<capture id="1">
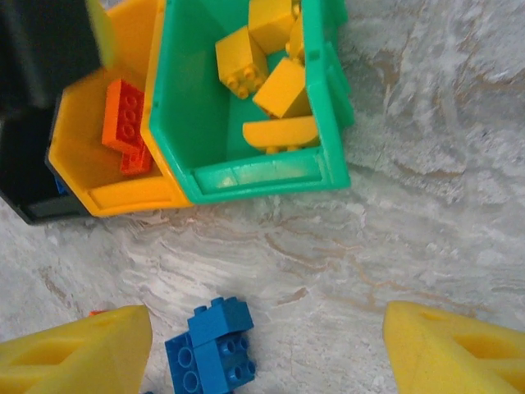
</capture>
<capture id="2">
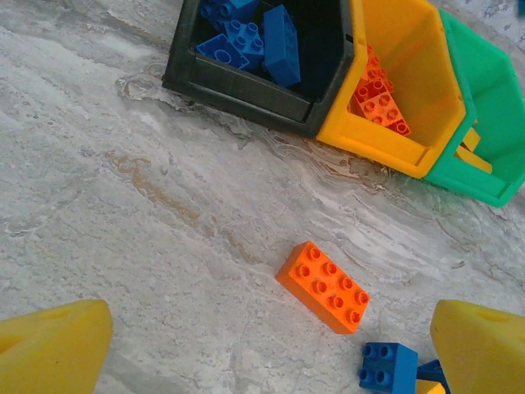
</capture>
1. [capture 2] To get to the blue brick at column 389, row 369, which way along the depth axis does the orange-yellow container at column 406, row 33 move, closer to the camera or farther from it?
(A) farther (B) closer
(B) closer
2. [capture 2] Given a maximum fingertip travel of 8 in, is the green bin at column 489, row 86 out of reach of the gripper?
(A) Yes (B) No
(A) Yes
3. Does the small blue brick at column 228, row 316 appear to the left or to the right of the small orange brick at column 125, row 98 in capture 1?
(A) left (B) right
(B) right
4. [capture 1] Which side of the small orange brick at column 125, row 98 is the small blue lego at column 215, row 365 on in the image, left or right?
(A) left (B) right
(B) right
